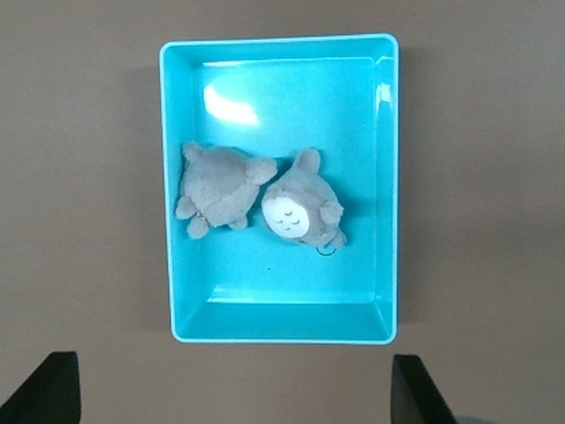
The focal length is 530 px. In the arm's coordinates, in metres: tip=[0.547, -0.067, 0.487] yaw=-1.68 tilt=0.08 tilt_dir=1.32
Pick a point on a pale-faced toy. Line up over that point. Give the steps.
Pale-faced toy: at (303, 215)
Going straight down, the gripper lands at: (290, 212)
Error right in the image ≈ 0.013 m
Error up in the image ≈ -0.004 m
Image right, in the arm's axes = (cos(yaw), sin(yaw)) = (cos(-1.68), sin(-1.68)) = (-0.109, -0.994)
Image up, in the arm's axes = (-sin(yaw), cos(yaw)) = (0.994, -0.109)
Move = error right × image right + error up × image up = 0.013 × (-0.109, -0.994) + (-0.004) × (0.994, -0.109) = (-0.005, -0.012) m
Target = tip + move = (0.547, -0.067) + (-0.005, -0.012) = (0.542, -0.079) m
Length of the move = √((-0.005)² + (-0.012)²) = 0.013 m
Lined up before the move (within 0.02 m)? 0.013 < 0.02, so yes
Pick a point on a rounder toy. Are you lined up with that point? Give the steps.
Rounder toy: at (219, 186)
Going straight down, the gripper lands at: (290, 212)
Error right in the image ≈ -0.078 m
Error up in the image ≈ 0.029 m
Image right, in the arm's axes = (cos(yaw), sin(yaw)) = (cos(-1.68), sin(-1.68)) = (-0.109, -0.994)
Image up, in the arm's axes = (-sin(yaw), cos(yaw)) = (0.994, -0.109)
Move = error right × image right + error up × image up = -0.078 × (-0.109, -0.994) + 0.029 × (0.994, -0.109) = (0.037, 0.074) m
Target = tip + move = (0.547, -0.067) + (0.037, 0.074) = (0.584, 0.007) m
Length of the move = √(0.037² + 0.074²) = 0.083 m
Lined up (within 0.02 m)? 0.083 ≥ 0.02, so no
